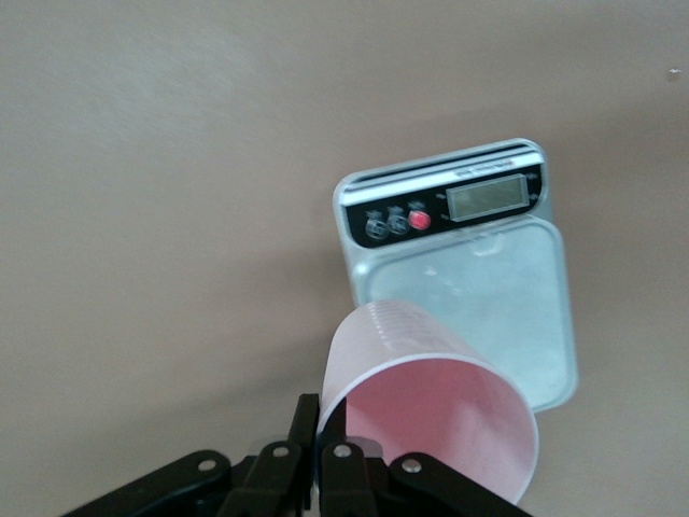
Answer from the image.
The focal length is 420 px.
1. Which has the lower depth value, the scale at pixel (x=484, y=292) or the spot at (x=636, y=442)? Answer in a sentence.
Of the spot at (x=636, y=442) and the scale at pixel (x=484, y=292), the one nearer the lens is the scale at pixel (x=484, y=292).
